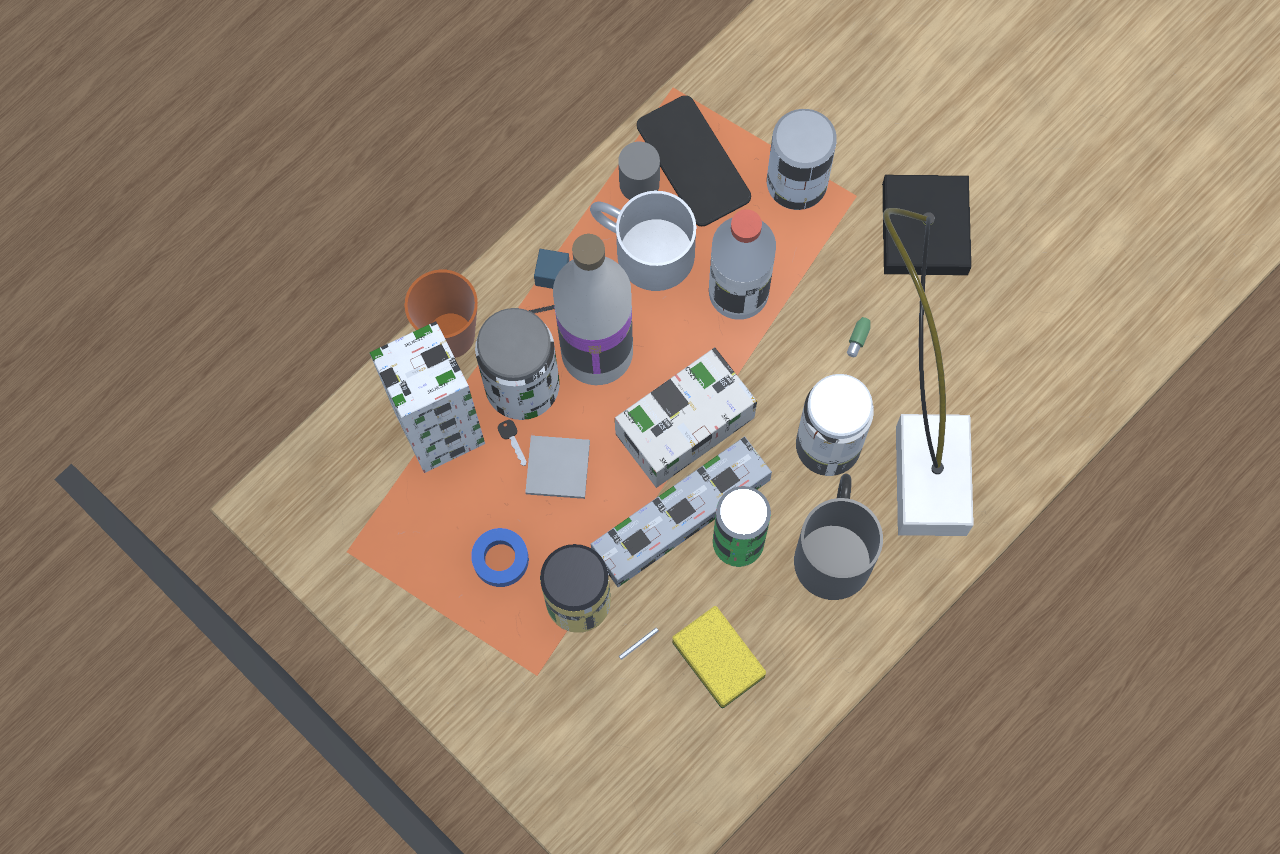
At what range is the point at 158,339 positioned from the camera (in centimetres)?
302.8

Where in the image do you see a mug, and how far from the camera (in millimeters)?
(652, 238), 2240 millimeters

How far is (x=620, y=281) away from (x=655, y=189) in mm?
263

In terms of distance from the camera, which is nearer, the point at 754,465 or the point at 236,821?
the point at 754,465

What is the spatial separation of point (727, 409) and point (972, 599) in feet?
2.99

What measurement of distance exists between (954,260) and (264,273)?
1.22m

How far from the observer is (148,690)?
9.475 feet

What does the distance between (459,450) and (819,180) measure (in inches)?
18.40

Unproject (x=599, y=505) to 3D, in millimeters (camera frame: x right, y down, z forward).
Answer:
(-42, 81, 2164)

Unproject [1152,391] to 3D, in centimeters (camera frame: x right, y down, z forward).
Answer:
(53.6, -3.7, 219.4)

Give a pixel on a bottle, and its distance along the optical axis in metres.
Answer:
[741, 265], 2.079 metres

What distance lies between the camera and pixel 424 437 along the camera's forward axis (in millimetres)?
2065

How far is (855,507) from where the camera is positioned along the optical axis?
2063 mm

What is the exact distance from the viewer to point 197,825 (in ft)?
9.31

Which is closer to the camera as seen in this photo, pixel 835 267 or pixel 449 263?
pixel 835 267

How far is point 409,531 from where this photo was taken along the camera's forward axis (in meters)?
2.16

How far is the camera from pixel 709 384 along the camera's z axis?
83.96 inches

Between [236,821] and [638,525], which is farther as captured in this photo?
[236,821]

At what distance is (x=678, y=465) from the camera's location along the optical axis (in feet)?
7.04
